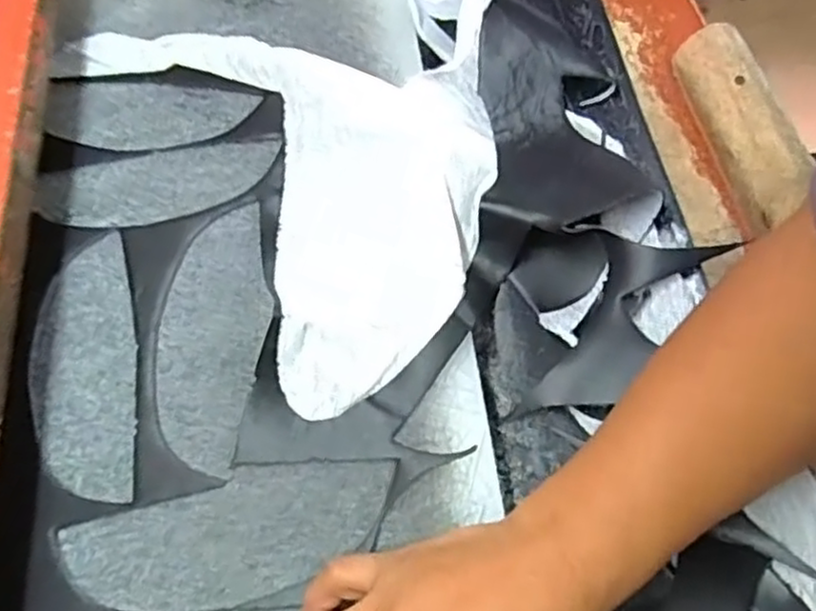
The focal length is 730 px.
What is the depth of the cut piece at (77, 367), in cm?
43.4
